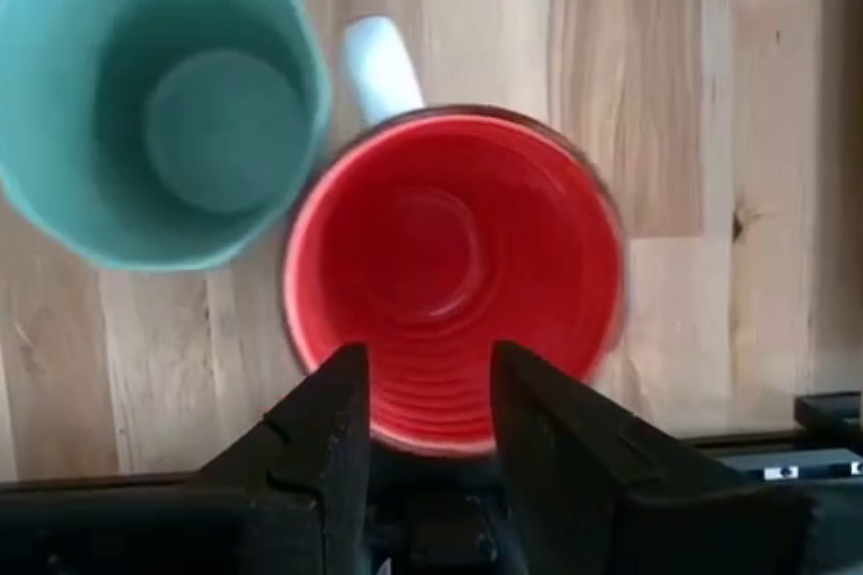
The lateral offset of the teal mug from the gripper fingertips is 9.6 cm to the left.
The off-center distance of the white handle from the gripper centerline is 1.0 cm to the left.
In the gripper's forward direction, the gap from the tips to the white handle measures 15.3 cm.
